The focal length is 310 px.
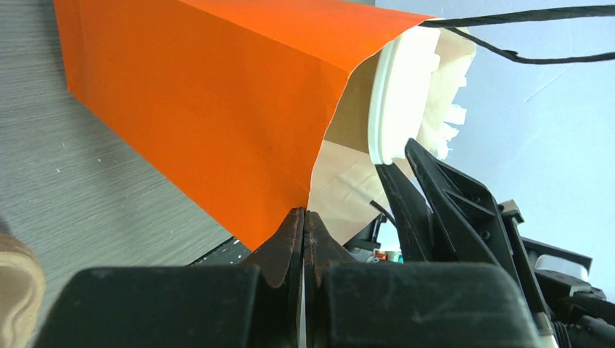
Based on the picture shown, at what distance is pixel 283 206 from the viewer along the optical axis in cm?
15.9

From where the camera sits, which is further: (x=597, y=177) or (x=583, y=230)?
(x=583, y=230)

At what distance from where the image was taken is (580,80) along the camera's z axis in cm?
54.6

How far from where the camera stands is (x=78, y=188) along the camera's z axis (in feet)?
0.987

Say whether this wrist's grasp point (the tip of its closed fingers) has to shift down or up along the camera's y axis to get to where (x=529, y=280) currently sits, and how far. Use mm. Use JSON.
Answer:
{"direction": "down", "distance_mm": 45}

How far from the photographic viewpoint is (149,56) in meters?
0.188

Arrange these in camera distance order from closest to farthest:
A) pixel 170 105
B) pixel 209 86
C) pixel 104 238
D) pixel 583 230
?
pixel 209 86, pixel 170 105, pixel 104 238, pixel 583 230

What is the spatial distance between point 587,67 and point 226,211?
0.667 metres

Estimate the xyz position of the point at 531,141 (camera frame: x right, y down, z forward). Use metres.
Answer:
(0.452, -0.070, 0.624)

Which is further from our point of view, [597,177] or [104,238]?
[597,177]

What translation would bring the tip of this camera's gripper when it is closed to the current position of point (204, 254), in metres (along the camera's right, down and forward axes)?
(-0.143, 0.094, 0.292)

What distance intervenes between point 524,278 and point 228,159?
0.621 ft

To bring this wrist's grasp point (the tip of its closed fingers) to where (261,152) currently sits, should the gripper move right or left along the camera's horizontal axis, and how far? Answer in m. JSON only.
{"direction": "left", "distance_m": 0.020}

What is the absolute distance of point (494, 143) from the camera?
2.186ft

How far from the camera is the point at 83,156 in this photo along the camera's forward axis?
29.9 cm

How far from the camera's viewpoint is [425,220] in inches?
8.21

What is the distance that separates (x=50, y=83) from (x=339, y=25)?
26.8cm

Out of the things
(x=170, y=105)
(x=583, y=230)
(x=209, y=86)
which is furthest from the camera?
(x=583, y=230)

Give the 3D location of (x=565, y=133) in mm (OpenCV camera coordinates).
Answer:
(490, -80, 588)

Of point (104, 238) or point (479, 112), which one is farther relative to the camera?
point (479, 112)

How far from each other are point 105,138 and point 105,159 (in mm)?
22

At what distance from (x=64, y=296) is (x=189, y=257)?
0.423 metres

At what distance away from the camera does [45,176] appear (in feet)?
0.914

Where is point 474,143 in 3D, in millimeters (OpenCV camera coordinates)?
(370, -71, 689)

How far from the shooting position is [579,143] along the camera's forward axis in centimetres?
58.2

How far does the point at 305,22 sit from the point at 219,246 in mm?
386

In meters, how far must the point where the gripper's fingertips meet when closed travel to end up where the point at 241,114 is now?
0.057
